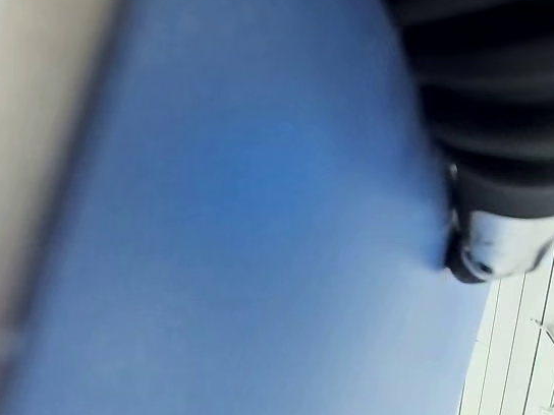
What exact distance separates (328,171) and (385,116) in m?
0.019

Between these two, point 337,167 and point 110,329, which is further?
point 337,167

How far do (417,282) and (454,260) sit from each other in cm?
1.5

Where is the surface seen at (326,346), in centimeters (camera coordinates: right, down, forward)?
(1.0, 2.9, 6.4)

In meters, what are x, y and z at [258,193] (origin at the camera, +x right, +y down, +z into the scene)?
(-0.003, -0.002, 0.047)

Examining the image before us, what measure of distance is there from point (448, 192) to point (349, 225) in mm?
44

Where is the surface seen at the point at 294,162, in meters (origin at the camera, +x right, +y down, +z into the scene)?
(0.003, -0.007, 0.050)

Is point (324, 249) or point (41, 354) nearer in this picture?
point (41, 354)

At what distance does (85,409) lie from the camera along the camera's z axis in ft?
0.158

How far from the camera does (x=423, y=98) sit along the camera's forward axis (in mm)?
66

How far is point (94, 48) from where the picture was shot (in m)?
0.035

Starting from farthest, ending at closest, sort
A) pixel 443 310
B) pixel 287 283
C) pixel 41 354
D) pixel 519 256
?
1. pixel 443 310
2. pixel 519 256
3. pixel 287 283
4. pixel 41 354

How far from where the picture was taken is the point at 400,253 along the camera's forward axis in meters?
0.080

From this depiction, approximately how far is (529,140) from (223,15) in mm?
47

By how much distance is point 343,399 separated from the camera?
2.80 inches

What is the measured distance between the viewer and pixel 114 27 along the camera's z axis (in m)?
0.034

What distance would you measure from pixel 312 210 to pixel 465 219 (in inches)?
1.90

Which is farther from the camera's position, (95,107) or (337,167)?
(337,167)

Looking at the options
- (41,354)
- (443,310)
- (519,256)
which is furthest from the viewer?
(443,310)

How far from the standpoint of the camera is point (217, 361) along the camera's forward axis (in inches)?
1.76

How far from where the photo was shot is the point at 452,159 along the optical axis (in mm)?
64

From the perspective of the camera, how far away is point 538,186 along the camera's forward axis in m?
0.054
